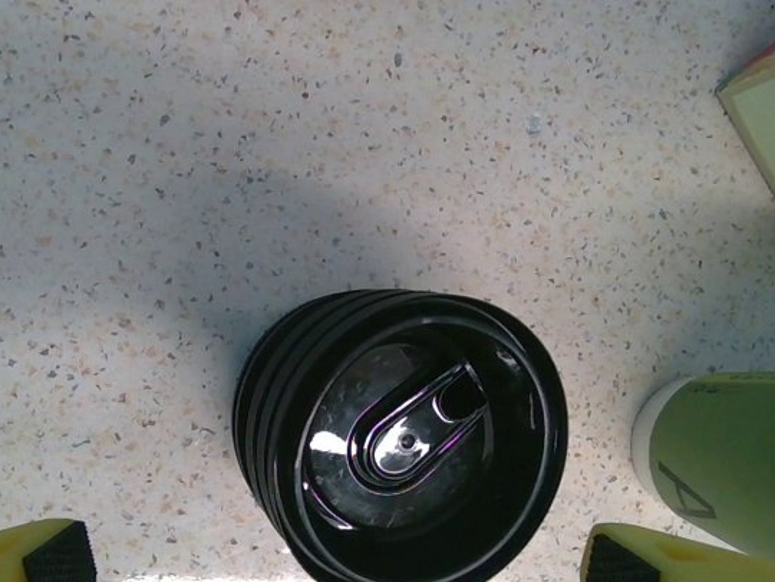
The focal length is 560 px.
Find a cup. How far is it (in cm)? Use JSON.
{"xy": [721, 446], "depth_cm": 20.1}
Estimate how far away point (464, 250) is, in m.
0.229
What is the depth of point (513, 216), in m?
0.233
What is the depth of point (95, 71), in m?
0.200
